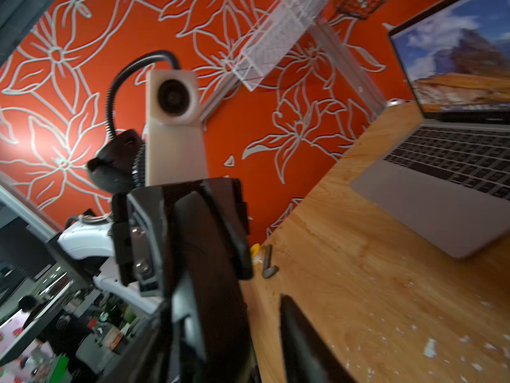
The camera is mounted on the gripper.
Prompt: What's the forward offset of the laptop at x=424, y=201 from the fingertips along the tool axis?
Response: around 10 inches

Prompt: what sideways move puts the gripper in line with the laptop at x=424, y=201?
Response: 13 inches to the right

